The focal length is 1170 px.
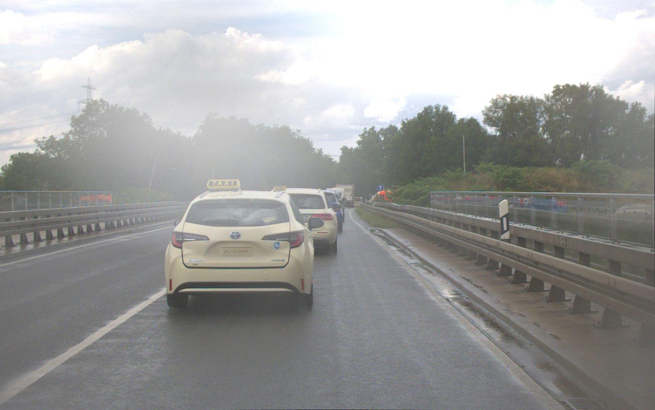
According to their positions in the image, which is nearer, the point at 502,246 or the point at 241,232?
the point at 241,232

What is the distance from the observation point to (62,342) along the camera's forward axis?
11.3 meters

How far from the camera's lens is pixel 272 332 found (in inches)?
501

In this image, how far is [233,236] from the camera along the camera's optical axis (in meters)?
13.1

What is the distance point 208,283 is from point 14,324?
7.13 ft

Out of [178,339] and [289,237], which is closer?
[178,339]

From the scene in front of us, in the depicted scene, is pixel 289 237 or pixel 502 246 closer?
pixel 289 237

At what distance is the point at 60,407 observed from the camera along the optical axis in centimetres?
794

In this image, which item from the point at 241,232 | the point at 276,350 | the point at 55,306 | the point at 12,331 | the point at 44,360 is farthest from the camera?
the point at 55,306

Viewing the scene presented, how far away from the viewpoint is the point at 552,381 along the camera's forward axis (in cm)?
897

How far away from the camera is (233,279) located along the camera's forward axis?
13.0 metres

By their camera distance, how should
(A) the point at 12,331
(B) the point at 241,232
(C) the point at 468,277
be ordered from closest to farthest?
(A) the point at 12,331
(B) the point at 241,232
(C) the point at 468,277

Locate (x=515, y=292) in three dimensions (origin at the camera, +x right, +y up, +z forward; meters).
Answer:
(2.56, -1.23, 15.72)

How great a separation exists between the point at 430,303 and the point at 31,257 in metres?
11.6

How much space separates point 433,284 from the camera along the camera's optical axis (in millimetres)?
18087

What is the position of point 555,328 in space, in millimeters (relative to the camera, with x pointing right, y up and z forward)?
(2338, -1287, 11897)

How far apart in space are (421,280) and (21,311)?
6966 millimetres

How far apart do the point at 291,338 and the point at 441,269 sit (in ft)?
33.1

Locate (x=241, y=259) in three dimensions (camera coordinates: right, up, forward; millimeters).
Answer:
(-935, -646, 12989)

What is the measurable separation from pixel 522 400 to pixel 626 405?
822 mm

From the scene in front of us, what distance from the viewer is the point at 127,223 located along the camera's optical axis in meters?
41.1

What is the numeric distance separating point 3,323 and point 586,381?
22.1ft

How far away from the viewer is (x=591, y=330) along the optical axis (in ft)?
37.5
